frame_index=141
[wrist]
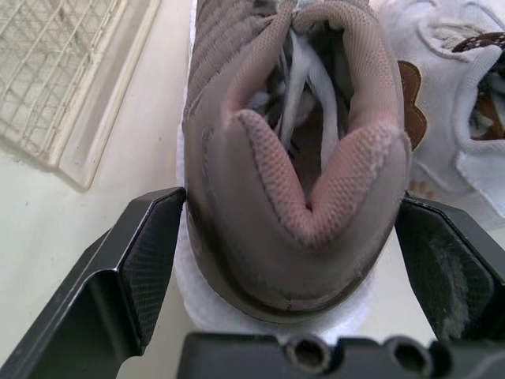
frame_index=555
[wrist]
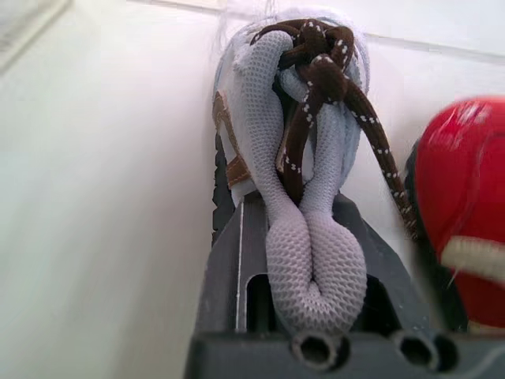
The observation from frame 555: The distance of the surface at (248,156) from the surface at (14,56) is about 181mm.
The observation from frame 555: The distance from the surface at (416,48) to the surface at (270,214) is 200mm.
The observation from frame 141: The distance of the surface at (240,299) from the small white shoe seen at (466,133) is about 98mm.
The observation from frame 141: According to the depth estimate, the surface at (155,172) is 174mm from the camera.
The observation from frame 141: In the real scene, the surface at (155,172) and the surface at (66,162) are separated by 54mm, point to point.
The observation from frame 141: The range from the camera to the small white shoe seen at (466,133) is 109mm.
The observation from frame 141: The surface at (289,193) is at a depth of 60mm.
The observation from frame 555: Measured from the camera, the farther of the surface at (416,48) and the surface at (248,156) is the surface at (416,48).
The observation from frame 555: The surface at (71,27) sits 190mm from the camera.
